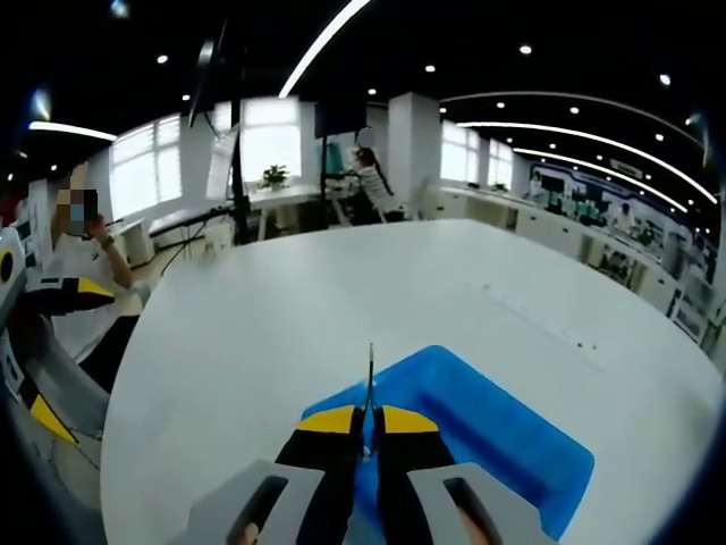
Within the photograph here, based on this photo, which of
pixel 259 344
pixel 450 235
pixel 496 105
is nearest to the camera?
pixel 259 344

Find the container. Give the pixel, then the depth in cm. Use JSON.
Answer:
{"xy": [511, 455], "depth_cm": 12.6}

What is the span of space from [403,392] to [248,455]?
136 millimetres

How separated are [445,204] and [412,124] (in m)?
1.551

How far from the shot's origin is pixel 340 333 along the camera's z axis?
11.10 inches

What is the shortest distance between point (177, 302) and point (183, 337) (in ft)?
0.402

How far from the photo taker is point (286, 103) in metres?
3.101

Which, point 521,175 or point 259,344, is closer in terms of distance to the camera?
point 259,344

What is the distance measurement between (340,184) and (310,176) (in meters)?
2.255

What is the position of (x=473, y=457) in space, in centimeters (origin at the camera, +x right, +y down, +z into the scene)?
(8.3, 12.7, 13.8)

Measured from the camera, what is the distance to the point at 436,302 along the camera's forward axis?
1.144 feet

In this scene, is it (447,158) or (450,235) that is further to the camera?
(447,158)

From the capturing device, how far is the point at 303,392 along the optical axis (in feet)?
0.666

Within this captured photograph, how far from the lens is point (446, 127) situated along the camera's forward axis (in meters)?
4.259

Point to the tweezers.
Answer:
(371,380)

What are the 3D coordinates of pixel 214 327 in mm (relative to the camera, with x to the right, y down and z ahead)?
(-204, 50, 277)

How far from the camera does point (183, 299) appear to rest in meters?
0.338

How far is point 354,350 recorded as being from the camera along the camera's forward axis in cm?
25.7

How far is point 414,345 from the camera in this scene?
26.4cm
